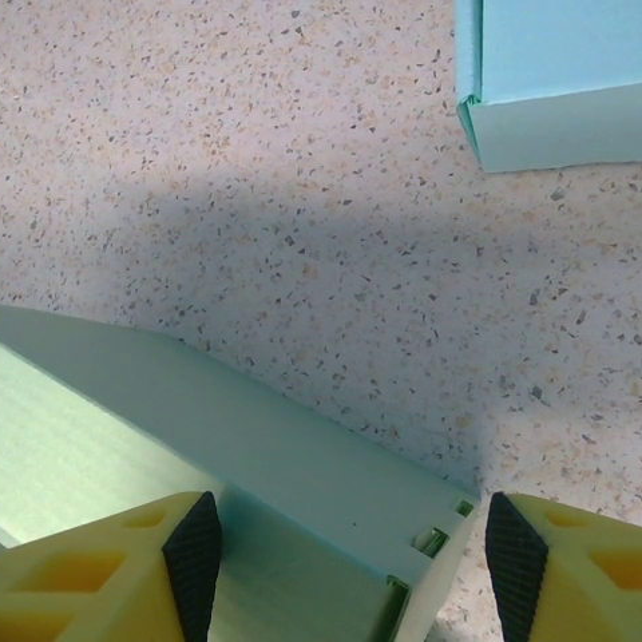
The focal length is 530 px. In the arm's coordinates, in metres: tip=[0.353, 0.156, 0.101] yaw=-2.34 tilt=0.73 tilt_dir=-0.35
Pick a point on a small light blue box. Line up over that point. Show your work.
Small light blue box: at (613, 80)
Going straight down, the gripper lands at: (373, 511)
Error right in the image ≈ 0.057 m
Error up in the image ≈ 0.107 m
Image right, in the arm's axes = (cos(yaw), sin(yaw)) = (cos(-2.34), sin(-2.34)) = (-0.696, -0.718)
Image up, in the arm's axes = (-sin(yaw), cos(yaw)) = (0.718, -0.696)
Move = error right * image right + error up * image up = 0.057 * (-0.696, -0.718) + 0.107 * (0.718, -0.696) = (0.037, -0.115) m
Goal = tip + move = (0.353, 0.156) + (0.037, -0.115) = (0.390, 0.041) m
Distance to move = sqrt(0.037^2 + (-0.115)^2) = 0.121 m
Already lined up (within 0.02 m)? 0.121 >= 0.02, so no
